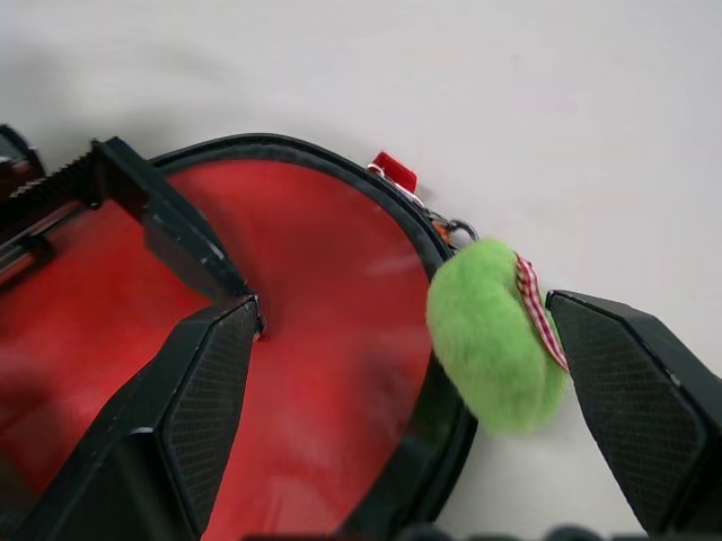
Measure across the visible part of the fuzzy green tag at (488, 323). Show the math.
True size ≈ 5.8 cm
Edge pixels: (460, 252), (531, 430)
Size in the image = √((531 - 460)² + (430 - 252)²) = 192 px
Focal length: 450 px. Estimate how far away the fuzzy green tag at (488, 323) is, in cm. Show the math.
Distance from the camera = focal length · true size / size in the image = 450 · 5.8 / 192 = 13.6 cm
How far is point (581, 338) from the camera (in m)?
0.089
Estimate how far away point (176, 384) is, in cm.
6.3
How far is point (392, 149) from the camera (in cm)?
22.7
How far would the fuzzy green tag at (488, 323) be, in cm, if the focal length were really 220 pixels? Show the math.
Distance from the camera = focal length · true size / size in the image = 220 · 5.8 / 192 = 6.6 cm
